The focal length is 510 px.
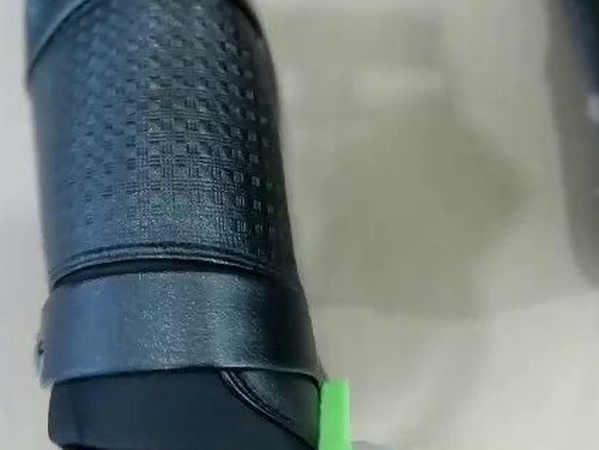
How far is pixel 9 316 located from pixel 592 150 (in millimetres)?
269

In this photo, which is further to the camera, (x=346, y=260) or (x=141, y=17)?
(x=346, y=260)

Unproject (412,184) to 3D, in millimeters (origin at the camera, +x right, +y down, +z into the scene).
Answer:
(44, -16, 198)

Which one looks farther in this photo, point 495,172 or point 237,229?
point 495,172

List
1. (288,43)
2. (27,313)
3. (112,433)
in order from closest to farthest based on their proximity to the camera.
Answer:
1. (112,433)
2. (288,43)
3. (27,313)

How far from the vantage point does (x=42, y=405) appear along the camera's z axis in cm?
21.7

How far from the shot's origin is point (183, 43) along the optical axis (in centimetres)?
12.0

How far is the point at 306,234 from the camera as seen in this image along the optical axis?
0.20m

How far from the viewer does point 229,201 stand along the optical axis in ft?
0.38

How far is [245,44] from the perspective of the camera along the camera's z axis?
0.426 feet

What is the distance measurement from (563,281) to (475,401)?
7.2cm

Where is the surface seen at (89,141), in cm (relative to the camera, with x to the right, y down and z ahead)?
(-5.1, -2.1, 11.6)

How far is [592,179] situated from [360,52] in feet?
0.38

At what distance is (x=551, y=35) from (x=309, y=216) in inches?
4.94

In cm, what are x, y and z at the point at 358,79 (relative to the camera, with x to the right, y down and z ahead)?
(2.2, -5.4, 18.6)

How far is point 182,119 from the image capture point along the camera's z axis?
0.12m

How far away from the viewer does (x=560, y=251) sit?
0.690ft

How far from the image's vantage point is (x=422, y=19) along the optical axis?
0.18 m

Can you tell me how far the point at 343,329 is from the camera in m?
0.21

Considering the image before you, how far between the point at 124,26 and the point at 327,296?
0.13m

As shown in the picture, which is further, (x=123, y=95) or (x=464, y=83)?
(x=464, y=83)

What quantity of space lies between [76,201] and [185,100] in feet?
0.11

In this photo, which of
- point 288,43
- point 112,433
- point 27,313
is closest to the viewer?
point 112,433
